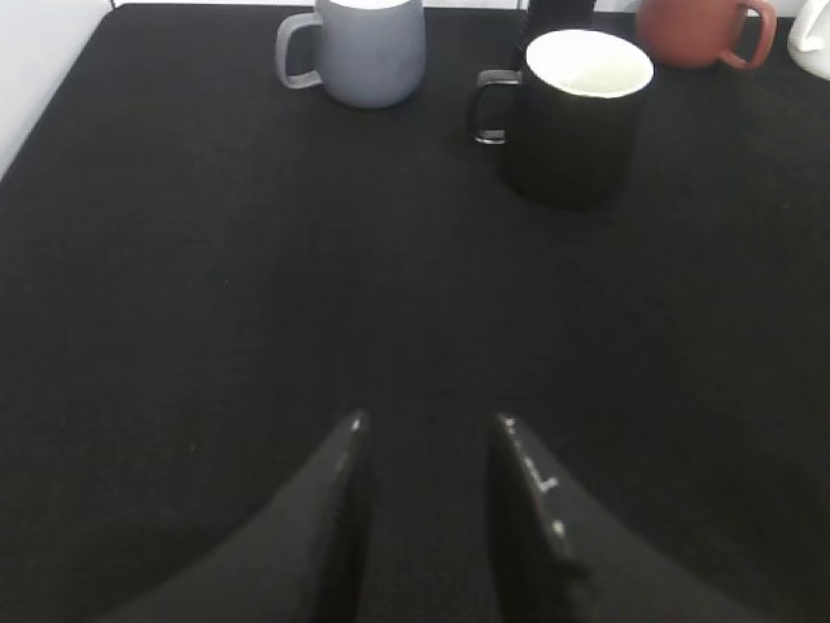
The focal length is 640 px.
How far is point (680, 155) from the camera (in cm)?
47.8
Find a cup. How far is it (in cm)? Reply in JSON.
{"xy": [568, 133], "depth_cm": 39.0}
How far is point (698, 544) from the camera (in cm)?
28.2
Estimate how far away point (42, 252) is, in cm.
38.4
